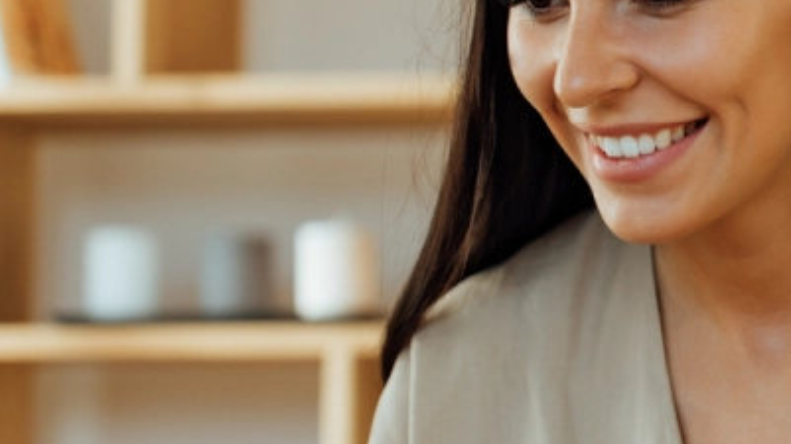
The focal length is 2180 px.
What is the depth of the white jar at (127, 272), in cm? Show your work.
Opposite edges: (122, 225), (122, 321)
Real size ≈ 11.1 cm
Apparent size = 321 − 225 = 96 px
Distance from the camera = focal length × real size ÷ apparent size = 2180 × 11.1 ÷ 96 = 252.1 cm
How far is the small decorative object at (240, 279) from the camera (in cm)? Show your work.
Opposite edges: (237, 231), (237, 317)
Real size ≈ 10.1 cm
Apparent size = 317 − 231 = 86 px
Distance from the camera = focal length × real size ÷ apparent size = 2180 × 10.1 ÷ 86 = 256.0 cm
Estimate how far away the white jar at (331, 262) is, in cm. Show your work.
Opposite edges: (337, 216), (337, 319)
Real size ≈ 11.7 cm
Apparent size = 319 − 216 = 103 px
Distance from the camera = focal length × real size ÷ apparent size = 2180 × 11.7 ÷ 103 = 247.6 cm
